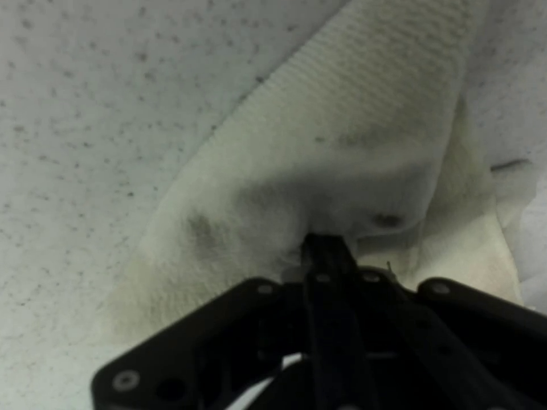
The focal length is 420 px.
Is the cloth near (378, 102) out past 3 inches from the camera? yes
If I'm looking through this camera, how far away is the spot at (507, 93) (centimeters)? The spot at (507, 93) sits about 15.0 centimeters away.
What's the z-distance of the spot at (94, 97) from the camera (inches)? Somewhere near 4.3 inches.
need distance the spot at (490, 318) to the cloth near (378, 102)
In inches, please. Somewhere around 2.6 inches.
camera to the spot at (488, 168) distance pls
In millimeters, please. Roughly 171 millimeters.
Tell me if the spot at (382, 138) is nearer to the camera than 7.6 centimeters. no
